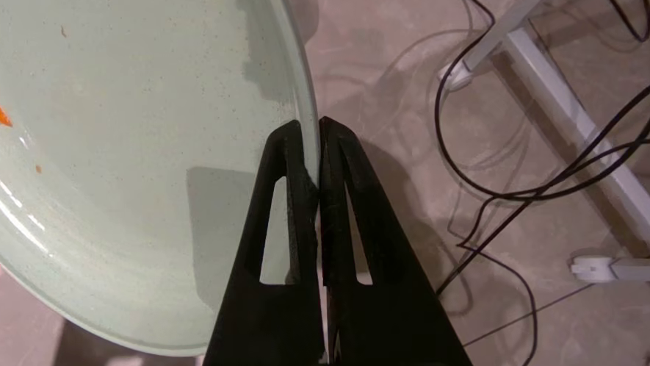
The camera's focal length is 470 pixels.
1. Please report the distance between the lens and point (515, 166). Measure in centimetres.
Somewhere near 74.0 cm.
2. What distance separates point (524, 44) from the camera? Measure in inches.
Roughly 23.7 in.
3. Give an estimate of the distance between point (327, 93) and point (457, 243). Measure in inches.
I get 11.6 in.
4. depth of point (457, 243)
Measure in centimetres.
The depth is 71.6 cm.
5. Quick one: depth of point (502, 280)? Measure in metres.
Estimated at 0.714 m.
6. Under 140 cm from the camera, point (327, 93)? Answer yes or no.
Yes
